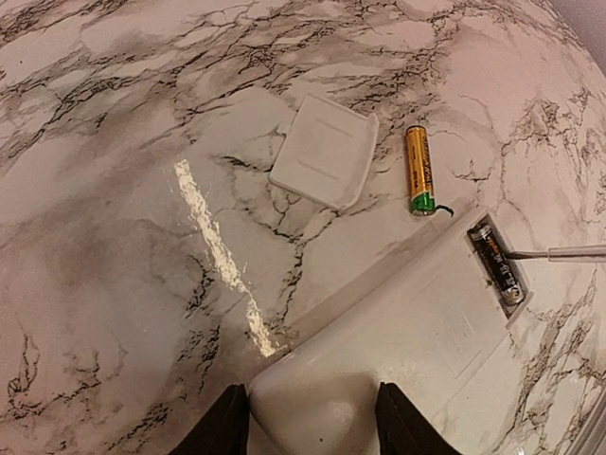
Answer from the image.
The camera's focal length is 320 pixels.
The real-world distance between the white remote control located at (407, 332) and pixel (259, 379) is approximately 0.052 m.
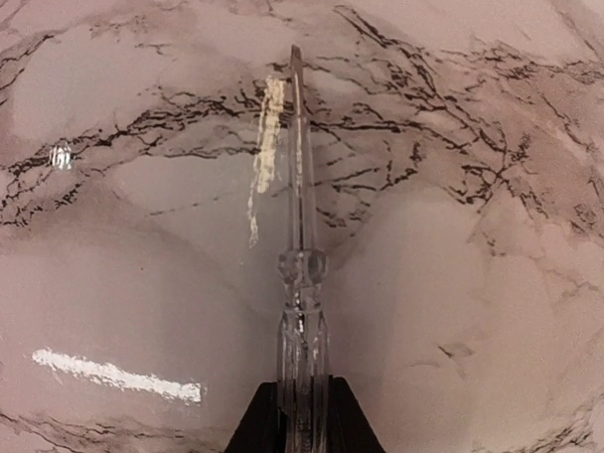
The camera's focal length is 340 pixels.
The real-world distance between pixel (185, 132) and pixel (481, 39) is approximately 0.104 m.
